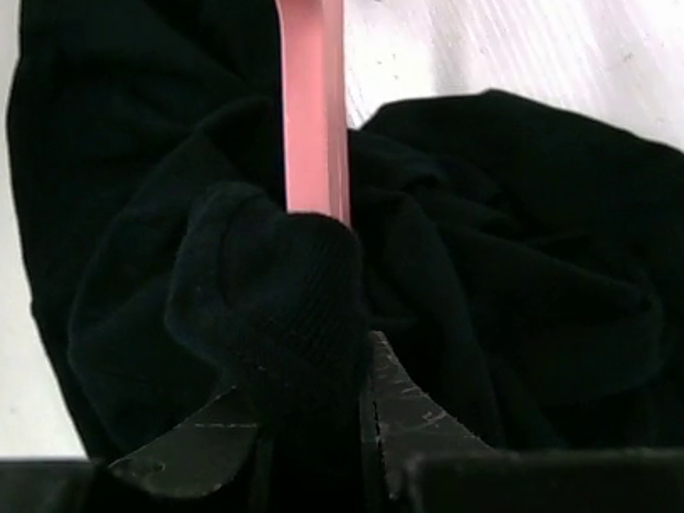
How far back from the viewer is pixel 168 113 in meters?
0.28

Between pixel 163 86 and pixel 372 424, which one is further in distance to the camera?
pixel 163 86

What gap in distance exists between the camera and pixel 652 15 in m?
0.24

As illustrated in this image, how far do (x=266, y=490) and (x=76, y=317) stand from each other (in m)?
0.18

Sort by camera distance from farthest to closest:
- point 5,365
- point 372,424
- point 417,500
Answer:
point 5,365, point 372,424, point 417,500

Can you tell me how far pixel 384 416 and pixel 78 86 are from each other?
0.846 feet

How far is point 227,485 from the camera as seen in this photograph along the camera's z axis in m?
0.06

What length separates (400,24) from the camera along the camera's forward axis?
272mm

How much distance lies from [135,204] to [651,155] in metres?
0.19

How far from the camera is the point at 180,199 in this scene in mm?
230

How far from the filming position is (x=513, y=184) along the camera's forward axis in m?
0.25

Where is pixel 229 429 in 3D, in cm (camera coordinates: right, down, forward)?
(-1.5, 2.3, 8.9)

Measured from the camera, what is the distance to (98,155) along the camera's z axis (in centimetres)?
29.3

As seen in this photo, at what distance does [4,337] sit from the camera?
1.212 feet

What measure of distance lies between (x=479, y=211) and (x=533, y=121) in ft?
0.14

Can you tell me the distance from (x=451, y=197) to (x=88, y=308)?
13.4 centimetres

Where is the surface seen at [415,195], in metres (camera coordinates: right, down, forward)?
(0.027, -0.022, 0.243)

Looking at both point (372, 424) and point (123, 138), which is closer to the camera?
point (372, 424)

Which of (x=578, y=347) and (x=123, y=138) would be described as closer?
(x=578, y=347)

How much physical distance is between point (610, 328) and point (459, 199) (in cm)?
7.1

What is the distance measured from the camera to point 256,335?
8.8 cm

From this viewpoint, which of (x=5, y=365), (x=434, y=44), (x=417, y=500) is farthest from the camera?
(x=5, y=365)

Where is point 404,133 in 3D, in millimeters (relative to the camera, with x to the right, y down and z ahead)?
(25, -49, 267)
